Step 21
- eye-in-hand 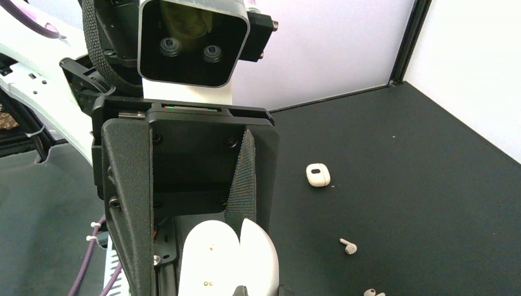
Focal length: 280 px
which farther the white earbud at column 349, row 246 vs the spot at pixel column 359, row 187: spot at pixel column 359, row 187
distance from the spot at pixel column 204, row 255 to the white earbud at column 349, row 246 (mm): 402
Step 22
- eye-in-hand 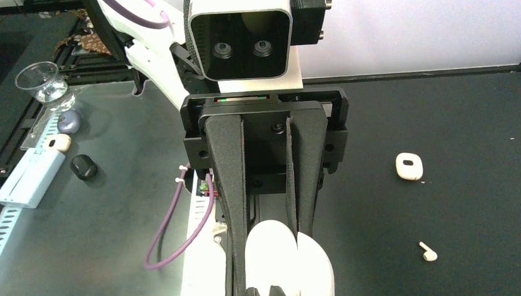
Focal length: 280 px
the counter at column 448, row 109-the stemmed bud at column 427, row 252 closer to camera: stemmed bud
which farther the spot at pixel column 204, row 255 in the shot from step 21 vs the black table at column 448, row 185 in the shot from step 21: black table at column 448, row 185 in the shot from step 21
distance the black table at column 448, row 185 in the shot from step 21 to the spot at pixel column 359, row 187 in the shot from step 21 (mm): 179
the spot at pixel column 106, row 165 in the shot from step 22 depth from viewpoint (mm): 572
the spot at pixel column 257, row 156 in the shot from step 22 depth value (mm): 176
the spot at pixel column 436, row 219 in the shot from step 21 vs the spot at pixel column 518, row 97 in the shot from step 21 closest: spot at pixel column 436, row 219 in the shot from step 21
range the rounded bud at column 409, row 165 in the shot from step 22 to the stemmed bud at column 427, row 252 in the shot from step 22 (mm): 152
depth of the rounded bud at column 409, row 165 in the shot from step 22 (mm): 513
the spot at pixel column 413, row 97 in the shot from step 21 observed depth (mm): 787
